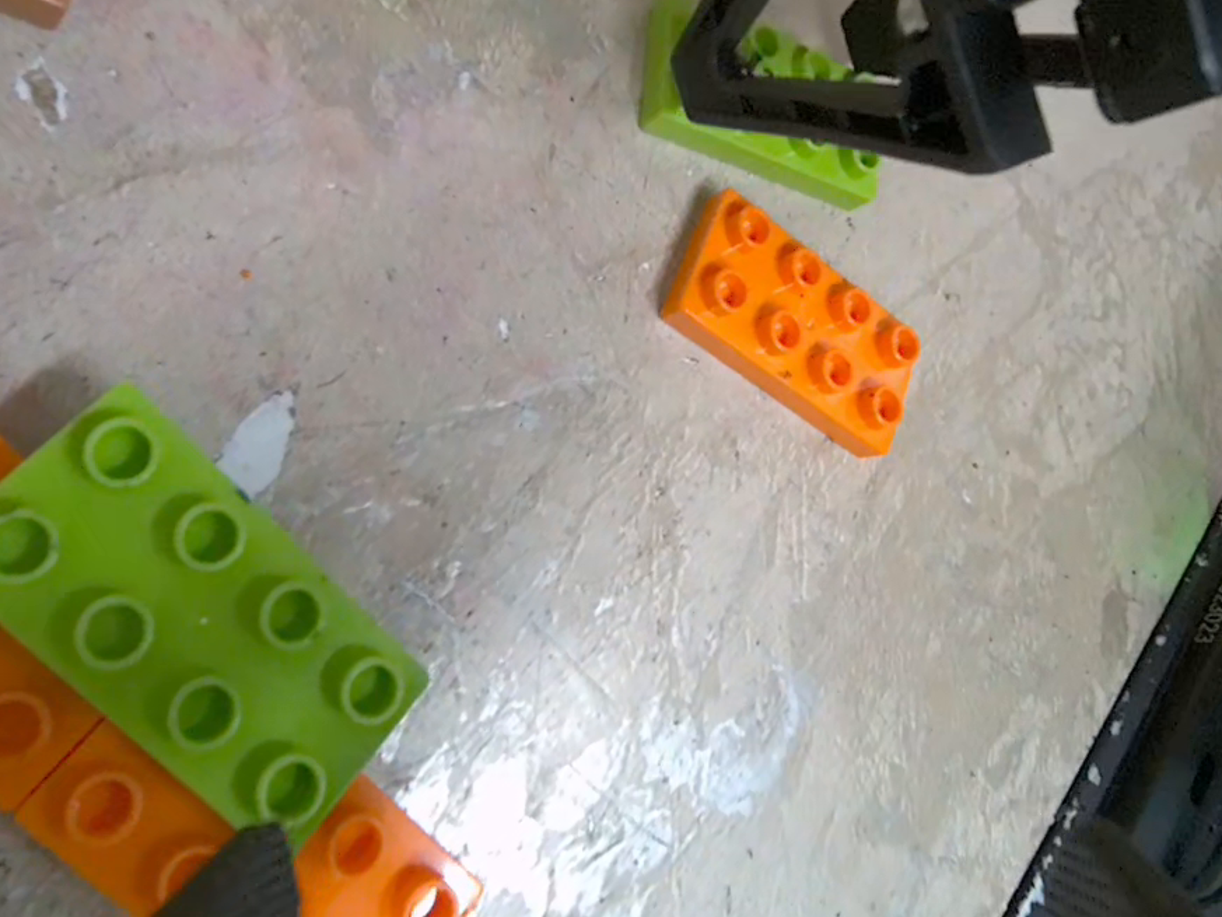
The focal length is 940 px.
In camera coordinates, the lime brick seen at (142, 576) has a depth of 133 mm.
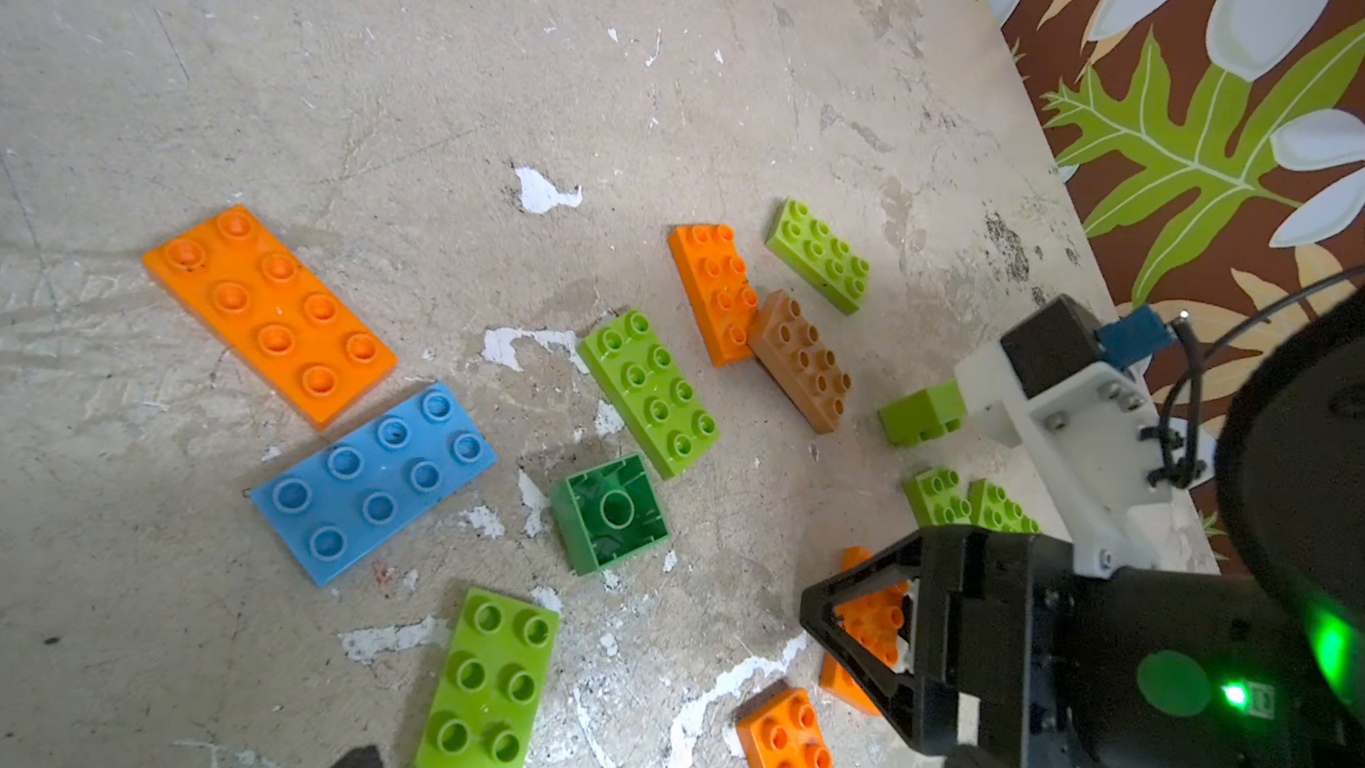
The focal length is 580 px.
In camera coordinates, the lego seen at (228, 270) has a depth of 174 mm.
